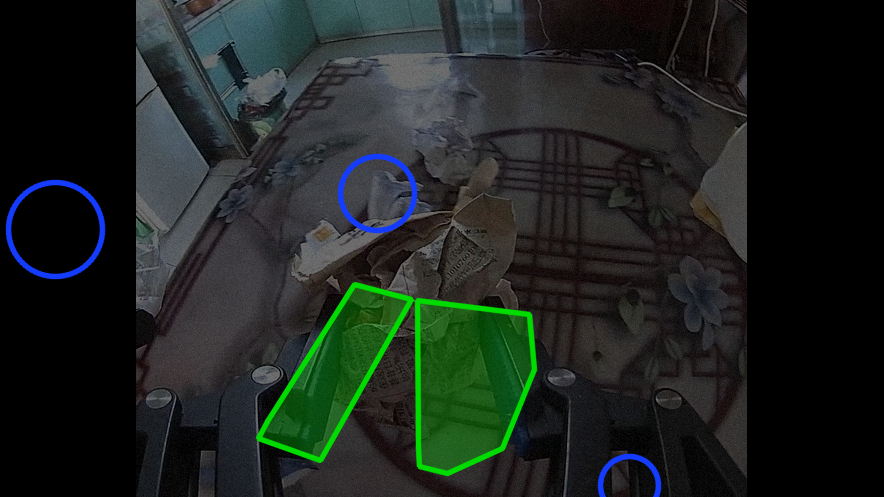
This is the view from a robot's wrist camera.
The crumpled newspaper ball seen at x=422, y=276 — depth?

Close to 0.107 m.

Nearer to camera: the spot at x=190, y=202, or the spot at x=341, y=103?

That's the spot at x=341, y=103.

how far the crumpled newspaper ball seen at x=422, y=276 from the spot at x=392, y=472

Straight line: 0.224 m.

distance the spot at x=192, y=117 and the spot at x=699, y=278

It comes to 2.195 m.

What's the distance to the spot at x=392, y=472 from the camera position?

Estimated at 0.252 m.

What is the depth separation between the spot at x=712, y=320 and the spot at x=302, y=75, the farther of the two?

I'd say 1.978 m.

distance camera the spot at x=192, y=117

It's 1.610 m away.

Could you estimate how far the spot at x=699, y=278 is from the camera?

About 0.304 m.

